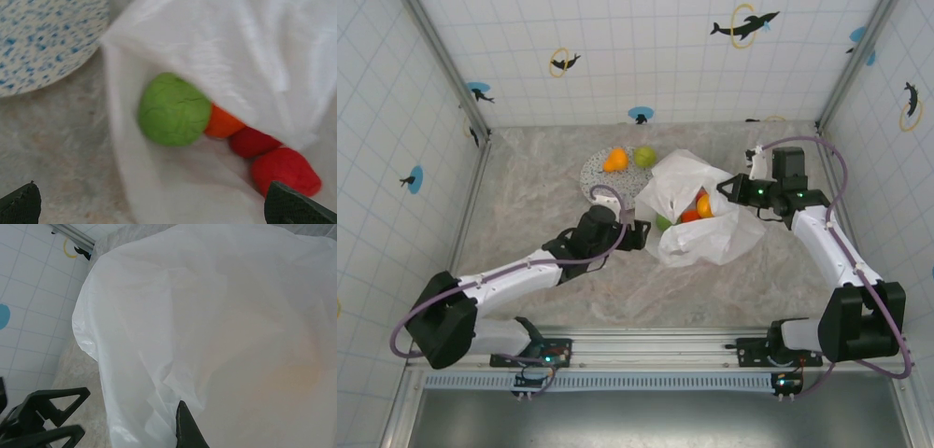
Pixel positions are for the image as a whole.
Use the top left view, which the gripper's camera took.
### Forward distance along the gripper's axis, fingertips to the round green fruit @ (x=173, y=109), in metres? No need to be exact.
Approx. 0.11 m.

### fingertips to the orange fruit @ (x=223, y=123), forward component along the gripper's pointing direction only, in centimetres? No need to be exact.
15 cm.

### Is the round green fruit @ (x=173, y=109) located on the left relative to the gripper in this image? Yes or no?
No.

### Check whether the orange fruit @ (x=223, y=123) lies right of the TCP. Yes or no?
Yes.

